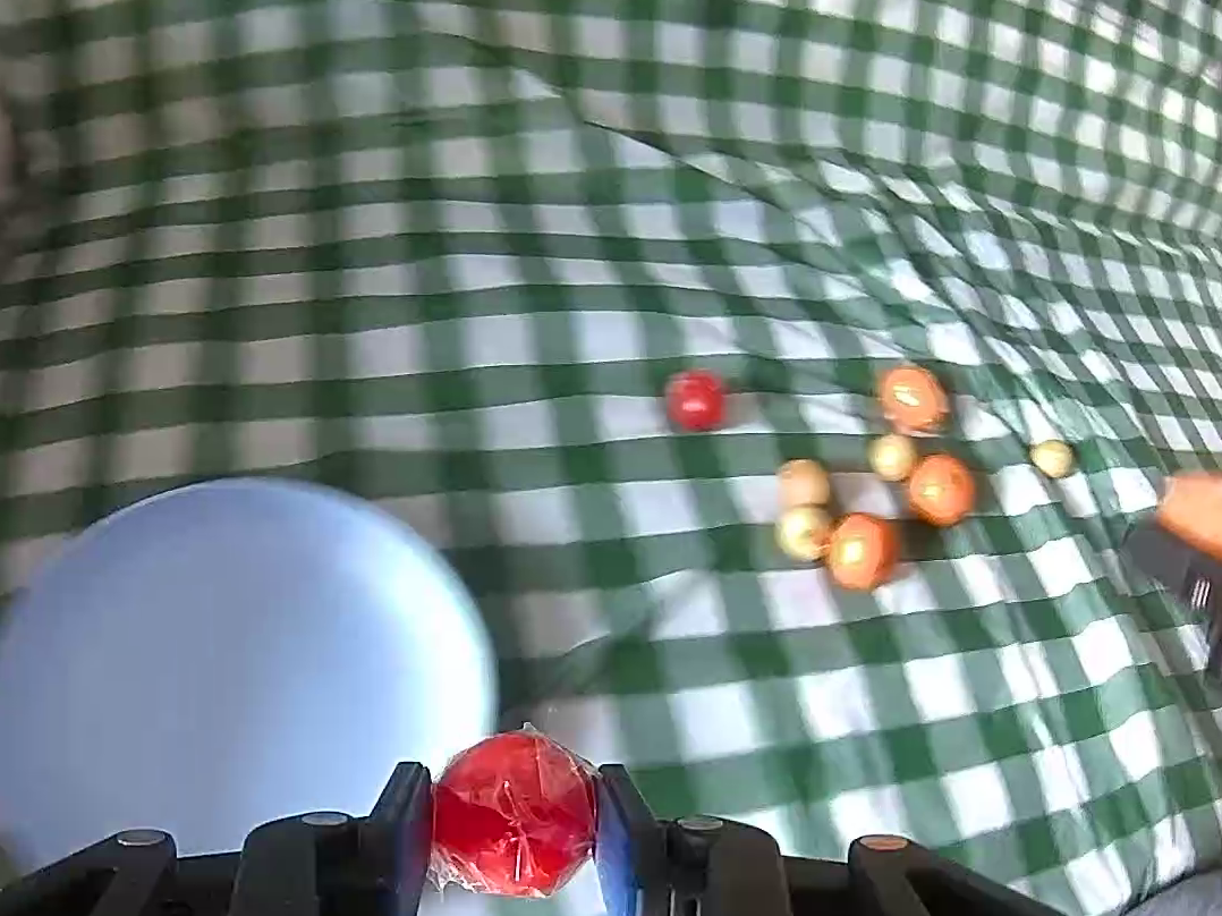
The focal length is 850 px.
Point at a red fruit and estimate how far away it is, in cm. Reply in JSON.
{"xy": [517, 803], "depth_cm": 13.8}
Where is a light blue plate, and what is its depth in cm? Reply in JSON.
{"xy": [234, 654], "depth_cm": 32.7}
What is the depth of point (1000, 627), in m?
0.388
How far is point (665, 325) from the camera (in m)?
0.461
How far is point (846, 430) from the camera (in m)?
0.447
